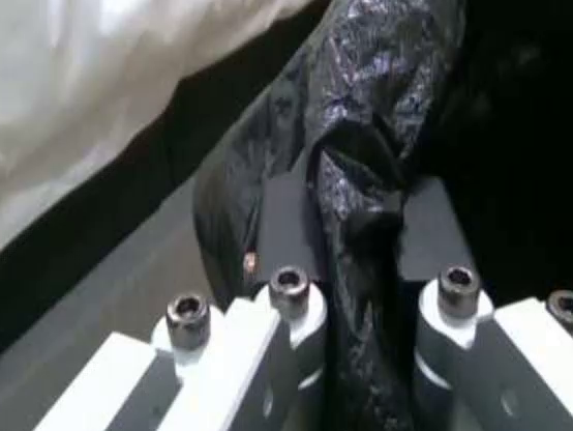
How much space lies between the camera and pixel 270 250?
10.7cm

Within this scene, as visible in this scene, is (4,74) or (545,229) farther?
(4,74)

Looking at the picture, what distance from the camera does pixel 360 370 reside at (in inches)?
3.82

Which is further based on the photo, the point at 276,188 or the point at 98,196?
the point at 98,196

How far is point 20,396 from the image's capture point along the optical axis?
42.3 cm

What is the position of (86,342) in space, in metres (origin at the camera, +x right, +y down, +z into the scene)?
(-0.183, 0.086, 0.480)

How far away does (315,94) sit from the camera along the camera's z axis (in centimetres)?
11.8

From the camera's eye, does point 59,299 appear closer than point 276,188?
No

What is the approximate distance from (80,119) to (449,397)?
37.5 centimetres

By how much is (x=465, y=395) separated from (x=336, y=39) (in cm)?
6.6

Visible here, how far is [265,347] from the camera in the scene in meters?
0.083

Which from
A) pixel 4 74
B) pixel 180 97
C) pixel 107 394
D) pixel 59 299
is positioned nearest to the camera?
pixel 107 394

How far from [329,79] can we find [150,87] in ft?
1.305

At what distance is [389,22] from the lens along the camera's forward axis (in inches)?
4.68

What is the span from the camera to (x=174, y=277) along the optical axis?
59.5cm

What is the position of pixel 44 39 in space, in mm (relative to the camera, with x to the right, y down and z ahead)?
(-169, -92, 354)

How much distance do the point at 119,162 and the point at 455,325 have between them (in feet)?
1.505

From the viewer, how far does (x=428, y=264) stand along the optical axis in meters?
0.102

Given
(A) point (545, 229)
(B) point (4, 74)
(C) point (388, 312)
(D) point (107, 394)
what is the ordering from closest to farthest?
(D) point (107, 394), (C) point (388, 312), (A) point (545, 229), (B) point (4, 74)

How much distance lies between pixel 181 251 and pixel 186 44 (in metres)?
0.188

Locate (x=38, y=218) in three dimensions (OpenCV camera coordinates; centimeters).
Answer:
(-20.4, 0.1, 42.6)

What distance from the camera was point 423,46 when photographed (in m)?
0.118

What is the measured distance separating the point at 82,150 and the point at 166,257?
17.3cm
